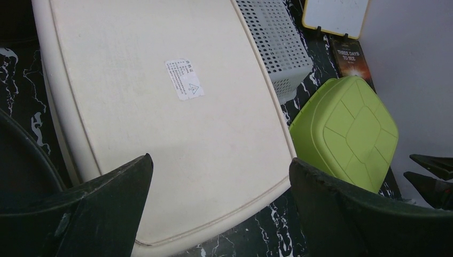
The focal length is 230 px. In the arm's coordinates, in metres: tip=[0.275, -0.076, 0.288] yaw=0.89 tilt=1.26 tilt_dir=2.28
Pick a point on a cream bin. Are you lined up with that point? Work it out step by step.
Cream bin: at (160, 107)
Spot straight below the gripper: (177, 176)
Offset right in the image ≈ -0.021 m
Offset up in the image ≈ 0.066 m
Image right, in the arm's axes = (cos(yaw), sin(yaw)) = (cos(0.89), sin(0.89)) = (0.629, 0.777)
Image up, in the arm's axes = (-sin(yaw), cos(yaw)) = (-0.777, 0.629)
Move = offset right · image right + offset up · image up = -0.021 · (0.629, 0.777) + 0.066 · (-0.777, 0.629) = (-0.064, 0.025) m
New position = tip + move = (0.275, -0.076) + (-0.064, 0.025) = (0.211, -0.051) m
Distance to move = √((-0.064)² + 0.025²) = 0.069 m
Lined up (within 0.02 m)? 0.069 ≥ 0.02, so no
